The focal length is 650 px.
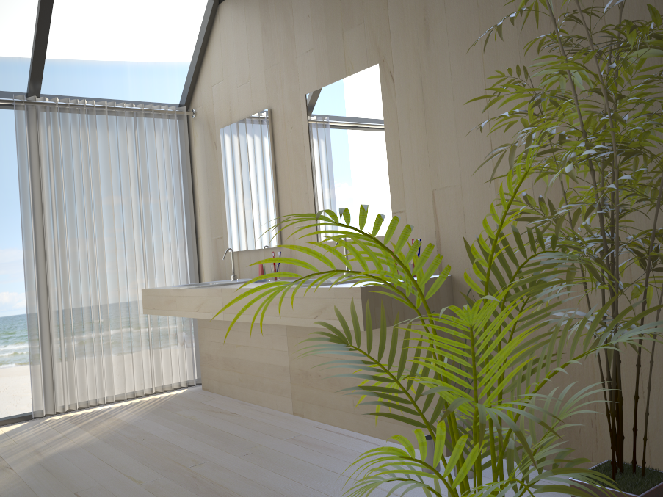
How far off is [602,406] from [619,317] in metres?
1.29

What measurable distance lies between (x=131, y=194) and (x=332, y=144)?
5.78ft

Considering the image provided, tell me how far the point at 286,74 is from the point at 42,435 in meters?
2.55

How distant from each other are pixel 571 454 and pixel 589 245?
108 cm

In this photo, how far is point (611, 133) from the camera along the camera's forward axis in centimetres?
159

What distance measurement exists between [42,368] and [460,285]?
2861mm

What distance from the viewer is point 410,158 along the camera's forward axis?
3.08 meters

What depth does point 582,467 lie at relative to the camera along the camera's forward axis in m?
2.47

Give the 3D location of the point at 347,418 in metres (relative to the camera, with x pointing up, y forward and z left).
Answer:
(-0.87, 3.39, -0.08)

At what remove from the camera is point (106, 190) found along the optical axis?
4.51 metres

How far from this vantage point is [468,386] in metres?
1.23

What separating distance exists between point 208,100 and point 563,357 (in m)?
3.23

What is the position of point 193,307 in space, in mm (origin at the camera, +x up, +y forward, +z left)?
(-351, 3878, 818)

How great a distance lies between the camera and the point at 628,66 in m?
1.55

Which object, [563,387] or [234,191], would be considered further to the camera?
[234,191]

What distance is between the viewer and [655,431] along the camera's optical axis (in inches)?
87.8

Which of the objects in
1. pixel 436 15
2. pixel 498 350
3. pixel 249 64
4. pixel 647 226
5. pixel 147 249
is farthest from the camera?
pixel 147 249

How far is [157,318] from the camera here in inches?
183

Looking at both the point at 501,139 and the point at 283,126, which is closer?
the point at 501,139

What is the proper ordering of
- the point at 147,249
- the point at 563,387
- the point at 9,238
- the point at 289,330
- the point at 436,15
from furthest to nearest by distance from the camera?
the point at 9,238
the point at 147,249
the point at 289,330
the point at 436,15
the point at 563,387

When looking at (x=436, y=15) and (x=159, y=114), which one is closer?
(x=436, y=15)

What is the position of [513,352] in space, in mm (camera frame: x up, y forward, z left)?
(-223, 1405, -391)

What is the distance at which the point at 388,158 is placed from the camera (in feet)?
10.5
